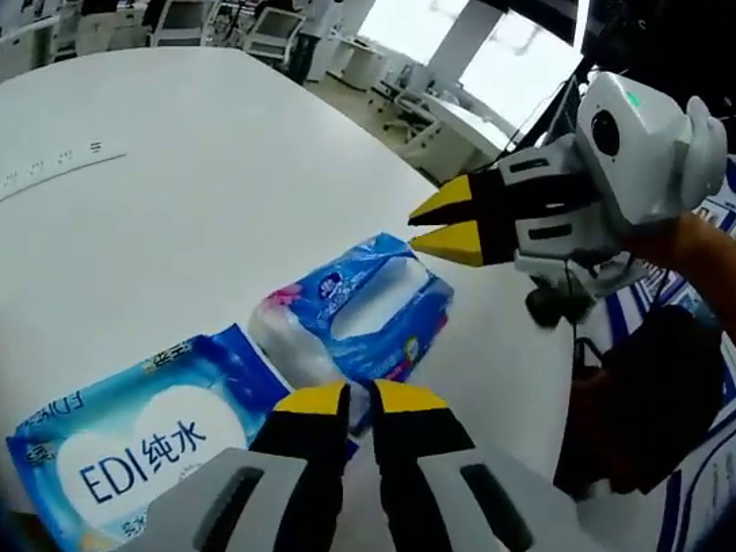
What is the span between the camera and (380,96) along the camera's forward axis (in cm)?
390.3

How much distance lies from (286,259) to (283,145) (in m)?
0.204

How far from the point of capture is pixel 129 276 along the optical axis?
153 millimetres

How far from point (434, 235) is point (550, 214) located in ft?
0.240

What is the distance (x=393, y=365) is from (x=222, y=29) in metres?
3.892

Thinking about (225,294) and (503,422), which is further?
(503,422)

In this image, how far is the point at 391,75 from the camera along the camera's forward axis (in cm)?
371.1

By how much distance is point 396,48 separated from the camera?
3689mm

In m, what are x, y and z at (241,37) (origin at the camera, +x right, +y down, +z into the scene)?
(-1.178, -2.197, 1.777)

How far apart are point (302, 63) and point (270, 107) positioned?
305.7 centimetres

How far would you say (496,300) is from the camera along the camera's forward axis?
34.9 centimetres

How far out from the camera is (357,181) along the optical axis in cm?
37.3

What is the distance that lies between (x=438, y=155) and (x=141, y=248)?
8.533ft

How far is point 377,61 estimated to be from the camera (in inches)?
136.97

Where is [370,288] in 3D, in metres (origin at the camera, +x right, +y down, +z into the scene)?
(0.002, 0.007, 0.172)

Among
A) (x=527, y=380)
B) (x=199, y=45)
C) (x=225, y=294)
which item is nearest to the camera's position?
(x=225, y=294)

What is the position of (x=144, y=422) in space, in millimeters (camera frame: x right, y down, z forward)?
(-101, 70, 88)

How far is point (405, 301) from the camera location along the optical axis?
0.178 metres

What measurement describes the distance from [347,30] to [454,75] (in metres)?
1.994

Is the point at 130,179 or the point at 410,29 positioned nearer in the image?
the point at 130,179

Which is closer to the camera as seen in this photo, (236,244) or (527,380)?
(236,244)

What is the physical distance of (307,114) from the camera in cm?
45.4

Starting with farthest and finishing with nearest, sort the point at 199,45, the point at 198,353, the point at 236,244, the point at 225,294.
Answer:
the point at 199,45 > the point at 236,244 > the point at 225,294 > the point at 198,353
